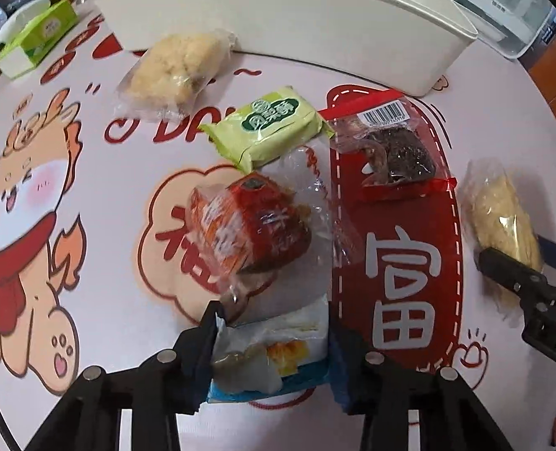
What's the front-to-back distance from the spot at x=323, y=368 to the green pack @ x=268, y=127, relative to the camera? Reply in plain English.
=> The gap is 42 mm.
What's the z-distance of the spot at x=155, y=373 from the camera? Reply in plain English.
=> I'd say 62 mm.
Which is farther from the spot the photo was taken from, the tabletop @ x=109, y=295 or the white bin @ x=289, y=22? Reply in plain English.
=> The white bin, by depth.
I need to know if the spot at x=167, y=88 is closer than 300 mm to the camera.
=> Yes.
